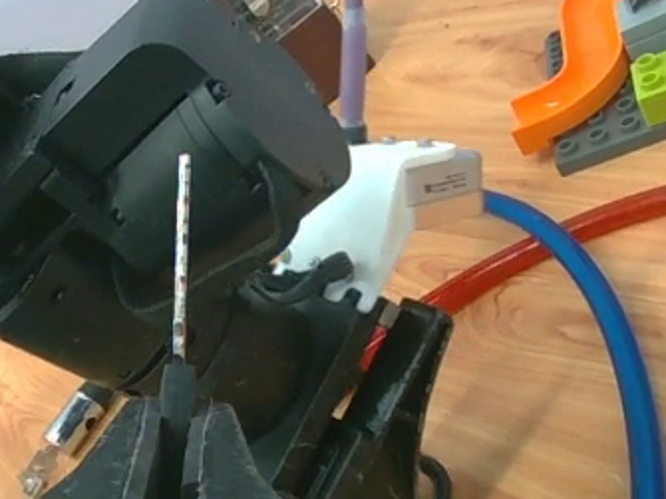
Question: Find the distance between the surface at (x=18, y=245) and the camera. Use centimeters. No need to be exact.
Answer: 23 cm

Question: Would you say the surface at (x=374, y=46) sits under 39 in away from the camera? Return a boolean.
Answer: true

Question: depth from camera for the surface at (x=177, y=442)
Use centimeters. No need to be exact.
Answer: 12 cm

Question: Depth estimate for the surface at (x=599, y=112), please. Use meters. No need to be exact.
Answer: 0.49 m

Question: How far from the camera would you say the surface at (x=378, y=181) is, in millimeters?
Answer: 309 mm

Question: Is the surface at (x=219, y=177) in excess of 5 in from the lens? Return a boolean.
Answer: true

